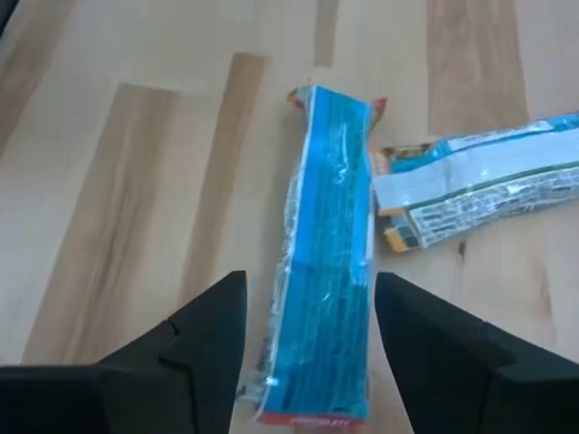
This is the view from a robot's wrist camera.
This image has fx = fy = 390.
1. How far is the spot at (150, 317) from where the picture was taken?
Approx. 0.130 meters
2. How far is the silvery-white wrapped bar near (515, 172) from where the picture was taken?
Approx. 0.148 meters
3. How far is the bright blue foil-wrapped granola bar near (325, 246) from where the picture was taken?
Approx. 0.125 meters
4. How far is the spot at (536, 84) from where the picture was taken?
Approx. 0.188 meters
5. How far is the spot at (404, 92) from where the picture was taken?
Approx. 0.177 meters
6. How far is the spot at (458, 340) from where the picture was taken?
Approx. 0.068 meters
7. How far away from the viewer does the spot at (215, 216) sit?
Approx. 0.145 meters
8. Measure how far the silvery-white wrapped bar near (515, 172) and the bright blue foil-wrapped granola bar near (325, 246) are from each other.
Approx. 0.080 meters
